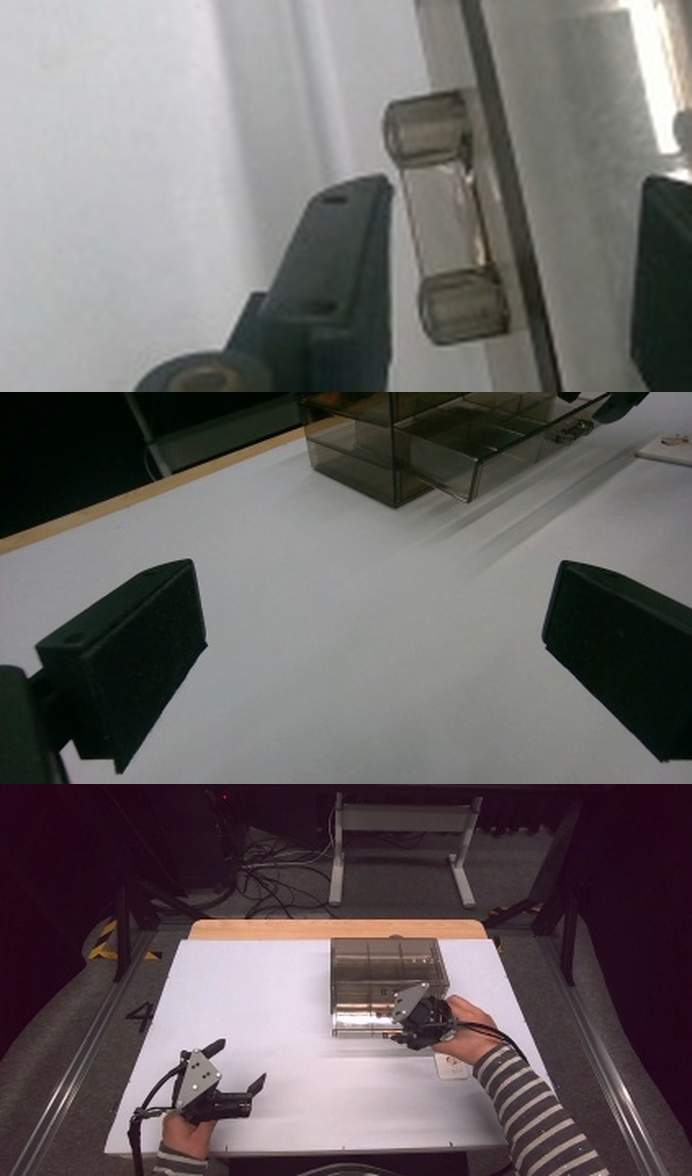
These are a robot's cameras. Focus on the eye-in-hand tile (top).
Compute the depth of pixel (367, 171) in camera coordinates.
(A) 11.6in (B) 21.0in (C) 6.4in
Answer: C
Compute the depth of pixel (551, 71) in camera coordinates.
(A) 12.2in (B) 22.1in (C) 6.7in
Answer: C
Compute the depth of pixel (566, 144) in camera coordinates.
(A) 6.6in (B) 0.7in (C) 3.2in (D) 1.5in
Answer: A
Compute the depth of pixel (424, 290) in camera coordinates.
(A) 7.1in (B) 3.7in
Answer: B
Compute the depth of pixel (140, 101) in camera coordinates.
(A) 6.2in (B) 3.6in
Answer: A
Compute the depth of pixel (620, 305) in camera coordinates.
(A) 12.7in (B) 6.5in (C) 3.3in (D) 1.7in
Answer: B
